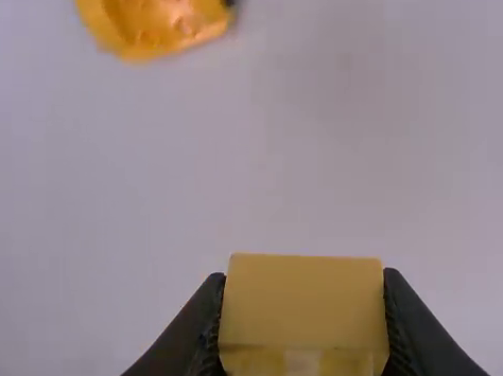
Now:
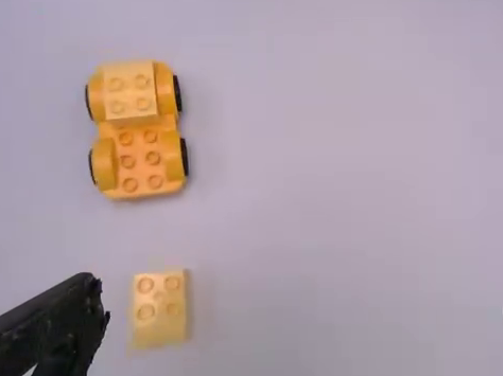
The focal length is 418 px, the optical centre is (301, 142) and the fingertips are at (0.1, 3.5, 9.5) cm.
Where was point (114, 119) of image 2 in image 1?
out of view
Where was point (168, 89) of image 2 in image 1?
out of view
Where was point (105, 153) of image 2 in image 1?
out of view
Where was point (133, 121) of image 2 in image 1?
out of view
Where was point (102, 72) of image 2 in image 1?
out of view
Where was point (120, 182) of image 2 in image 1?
[136, 36]
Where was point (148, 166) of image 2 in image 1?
[167, 5]
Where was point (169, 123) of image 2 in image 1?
out of view
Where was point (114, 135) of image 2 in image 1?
out of view
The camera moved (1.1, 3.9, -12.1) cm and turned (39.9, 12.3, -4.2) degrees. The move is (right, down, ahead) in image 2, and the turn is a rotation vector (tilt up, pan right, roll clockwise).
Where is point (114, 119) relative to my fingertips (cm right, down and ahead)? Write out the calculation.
Match in image 1: out of view, so can't triangulate
Estimated depth ≈ 26.4 cm
Right of the camera = (x - centre x) * depth / focal length = (114 - 301) * 26.4 / 418 = -11.8 cm
Down from the camera = (y - centre y) * depth / focal length = (119 - 142) * 26.4 / 418 = -1.5 cm
Offset = (right, down, depth) - fingertips = (-11.8, -1.5, 26.4) - (0.1, 3.5, 9.5) = (-11.9, -5.0, 16.9) cm
Between the fingers? no
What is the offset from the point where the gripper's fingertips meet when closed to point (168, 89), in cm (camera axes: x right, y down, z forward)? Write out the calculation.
Match in image 1: out of view, so can't triangulate
Estimated depth ≈ 28.2 cm
Right of the camera = (x - centre x) * depth / focal length = (168 - 301) * 28.2 / 418 = -9.0 cm
Down from the camera = (y - centre y) * depth / focal length = (89 - 142) * 28.2 / 418 = -3.6 cm
Offset = (right, down, depth) - fingertips = (-9.0, -3.6, 28.2) - (0.1, 3.5, 9.5) = (-9.1, -7.1, 18.7) cm
Between the fingers? no
